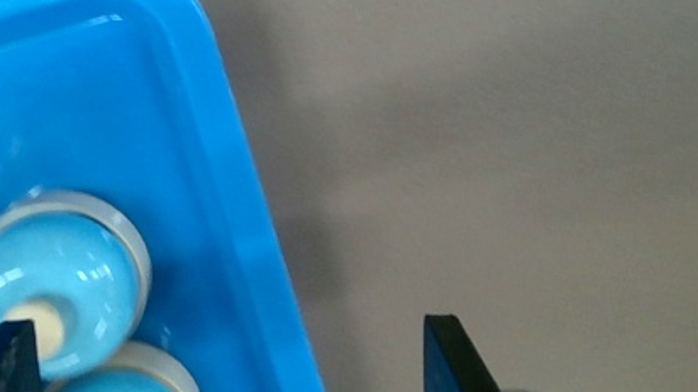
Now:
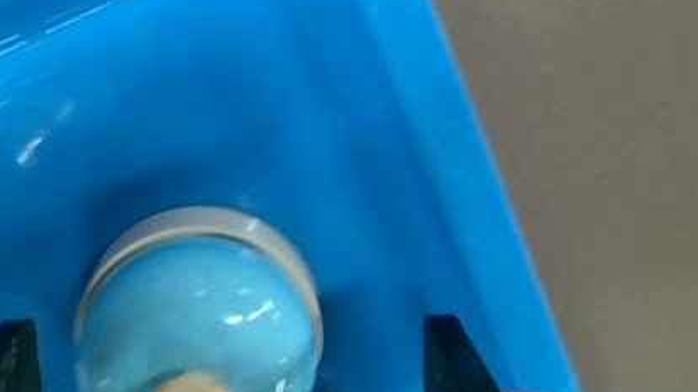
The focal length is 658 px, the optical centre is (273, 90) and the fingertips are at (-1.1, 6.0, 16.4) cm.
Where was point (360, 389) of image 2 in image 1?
[175, 337]
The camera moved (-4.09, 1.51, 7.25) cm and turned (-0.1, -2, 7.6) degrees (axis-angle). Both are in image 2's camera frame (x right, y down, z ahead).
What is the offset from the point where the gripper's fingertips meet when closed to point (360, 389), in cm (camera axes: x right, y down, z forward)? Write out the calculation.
Same point in image 1: (175, 337)
Lens distortion: small
With the camera's turn undone = (175, 337) rotated by (0.1, 2, -7.6) degrees = (232, 344)
Shift in x = 232 - 360 = -128 px
Pixels from centre = 232 - 273 = -41 px
Depth = (focal length × move right - pixels from centre × move ahead) / shift = (658 × (-4.09) - (-41) × 7.25) / (-128) = (-2691.22 - (-297.25)) / (-128) = -2393.97 / (-128) = 18.7 cm
Right of the camera = (x - centre x) × depth / focal length = (360 - 273) × 18.7 / 658 = 2.5 cm
Down from the camera = (y - centre y) × depth / focal length = (389 - 90) × 18.7 / 658 = 8.5 cm
From the fingertips = (right, down, depth) - fingertips = (2.5, 8.5, 18.7) - (-1.1, 6.0, 16.4) = (3.6, 2.5, 2.3) cm
Would closing now pinch that exact spot? no
